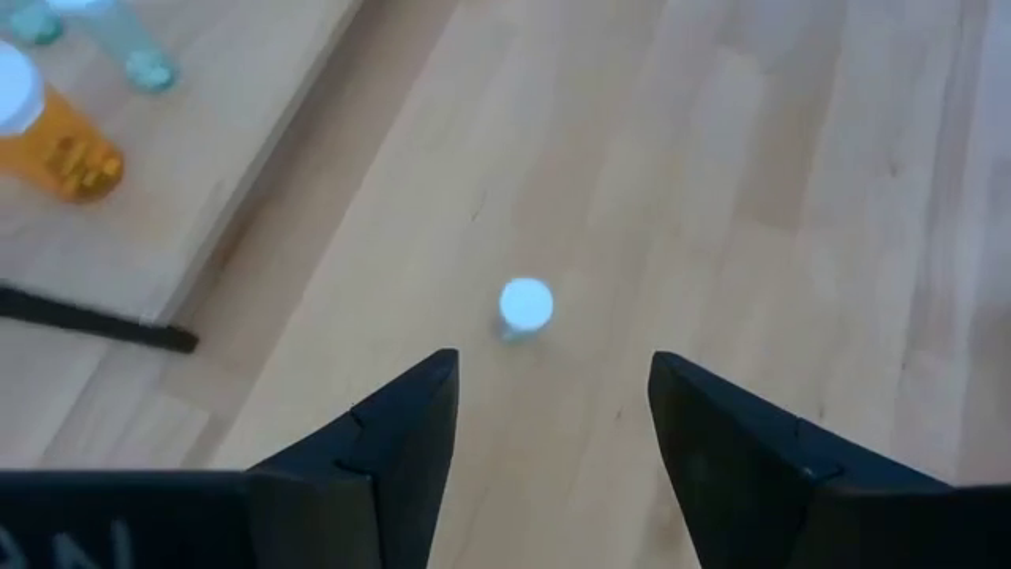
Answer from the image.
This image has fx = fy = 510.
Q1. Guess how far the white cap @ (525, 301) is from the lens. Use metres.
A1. around 0.25 metres

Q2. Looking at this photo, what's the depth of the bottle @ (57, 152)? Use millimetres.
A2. around 225 millimetres

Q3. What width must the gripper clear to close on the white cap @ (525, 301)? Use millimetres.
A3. around 26 millimetres

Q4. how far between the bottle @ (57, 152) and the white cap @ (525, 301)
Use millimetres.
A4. around 221 millimetres

